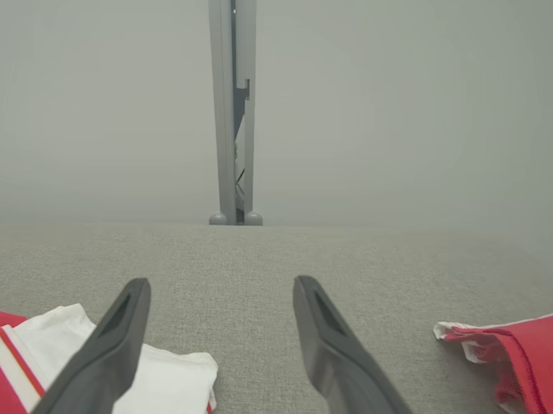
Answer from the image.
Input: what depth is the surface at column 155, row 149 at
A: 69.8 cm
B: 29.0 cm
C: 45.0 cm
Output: A
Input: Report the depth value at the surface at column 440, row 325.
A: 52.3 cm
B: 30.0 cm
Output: B
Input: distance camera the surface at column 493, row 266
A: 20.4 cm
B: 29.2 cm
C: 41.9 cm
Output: C
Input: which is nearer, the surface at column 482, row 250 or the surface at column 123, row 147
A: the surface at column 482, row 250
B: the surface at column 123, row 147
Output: A
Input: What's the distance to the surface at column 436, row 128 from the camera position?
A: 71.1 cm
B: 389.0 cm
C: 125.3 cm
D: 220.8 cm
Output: A
